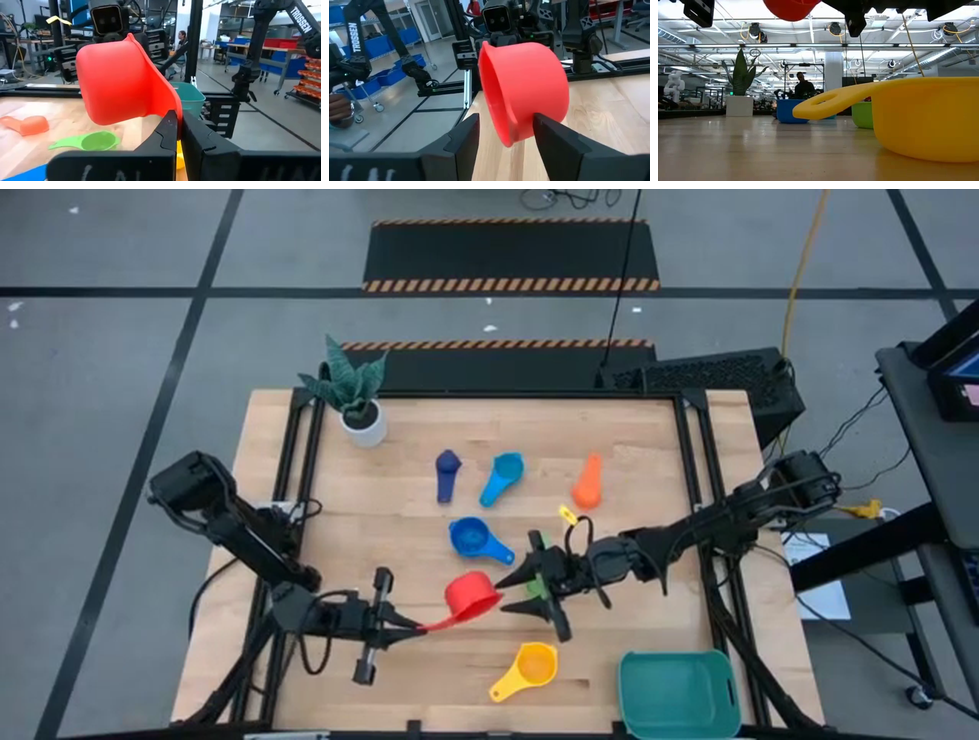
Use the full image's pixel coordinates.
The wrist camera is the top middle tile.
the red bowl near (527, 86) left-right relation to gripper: right
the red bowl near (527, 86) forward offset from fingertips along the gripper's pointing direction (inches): 0.4
